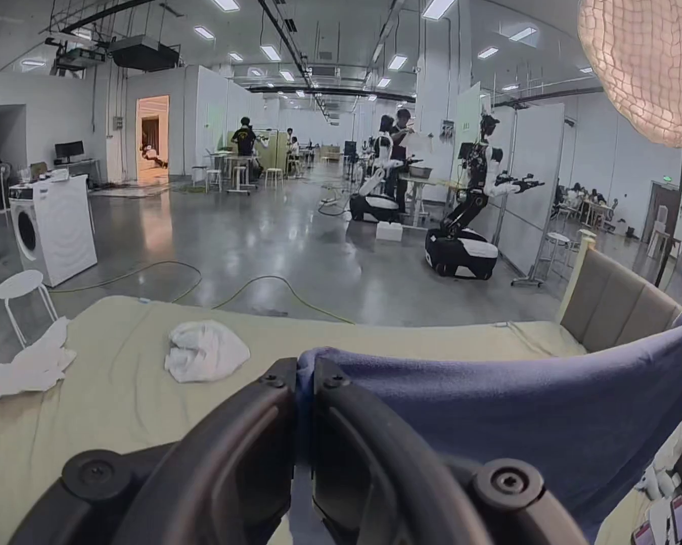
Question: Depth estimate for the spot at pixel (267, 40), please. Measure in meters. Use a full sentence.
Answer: From the viewpoint of this photo, the spot at pixel (267, 40) is 5.144 m away.

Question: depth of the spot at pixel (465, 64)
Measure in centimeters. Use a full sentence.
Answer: From the lens, the spot at pixel (465, 64) is about 447.0 cm away.

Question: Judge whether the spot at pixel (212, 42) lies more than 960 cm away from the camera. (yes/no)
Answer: no

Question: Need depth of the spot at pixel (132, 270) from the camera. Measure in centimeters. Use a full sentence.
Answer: The spot at pixel (132, 270) has a depth from the camera of 204.5 cm.

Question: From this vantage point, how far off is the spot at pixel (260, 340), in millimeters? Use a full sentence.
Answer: The estimated depth of the spot at pixel (260, 340) from the camera is 872 mm.

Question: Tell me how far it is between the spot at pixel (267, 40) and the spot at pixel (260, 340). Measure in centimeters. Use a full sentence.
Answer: The segment joining the spot at pixel (267, 40) and the spot at pixel (260, 340) has a length of 728.5 cm.

